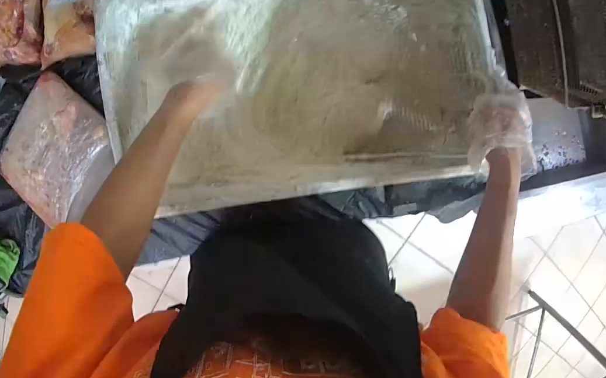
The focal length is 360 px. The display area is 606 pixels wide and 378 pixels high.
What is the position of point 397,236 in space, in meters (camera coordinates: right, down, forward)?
(0.405, 0.197, 1.496)

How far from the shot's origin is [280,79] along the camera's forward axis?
1.770 feet

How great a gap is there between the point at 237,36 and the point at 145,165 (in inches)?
11.46

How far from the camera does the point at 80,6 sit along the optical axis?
44.5 cm

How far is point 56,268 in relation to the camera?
0.739ft

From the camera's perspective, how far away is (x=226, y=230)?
23.19 inches

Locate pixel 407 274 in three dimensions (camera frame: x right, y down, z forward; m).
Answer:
(0.465, 0.364, 1.504)

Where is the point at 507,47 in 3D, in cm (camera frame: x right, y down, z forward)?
(35.9, -25.8, 52.3)

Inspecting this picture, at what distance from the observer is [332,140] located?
21.14 inches

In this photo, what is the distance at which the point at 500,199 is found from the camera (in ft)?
1.268

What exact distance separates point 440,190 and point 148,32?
22.33 inches

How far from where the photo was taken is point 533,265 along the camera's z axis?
153.0 centimetres

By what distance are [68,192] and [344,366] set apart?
1.822 feet

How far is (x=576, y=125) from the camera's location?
647 mm

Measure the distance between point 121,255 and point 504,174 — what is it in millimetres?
432

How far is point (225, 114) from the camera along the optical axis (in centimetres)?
56.3
